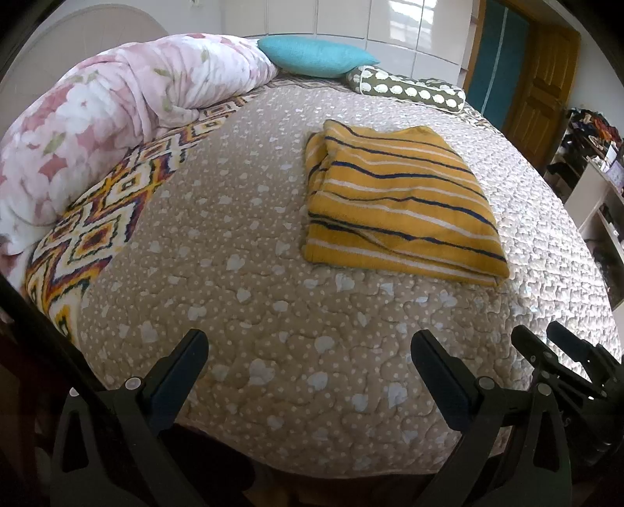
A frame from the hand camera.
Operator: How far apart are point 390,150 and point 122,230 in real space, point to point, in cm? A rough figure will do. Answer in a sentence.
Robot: The estimated distance from point 122,230 to point 390,150 is 35 centimeters.
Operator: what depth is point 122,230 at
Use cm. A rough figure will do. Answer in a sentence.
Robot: Point 122,230 has a depth from the camera of 24 centimeters.
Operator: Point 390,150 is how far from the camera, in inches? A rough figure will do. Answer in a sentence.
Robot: The distance between the lens and point 390,150 is 10 inches.
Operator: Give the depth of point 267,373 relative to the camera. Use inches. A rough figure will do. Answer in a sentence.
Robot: The depth of point 267,373 is 6 inches.
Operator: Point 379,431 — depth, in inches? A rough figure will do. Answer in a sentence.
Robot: From the lens, point 379,431 is about 5 inches away.
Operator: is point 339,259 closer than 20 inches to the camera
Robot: Yes
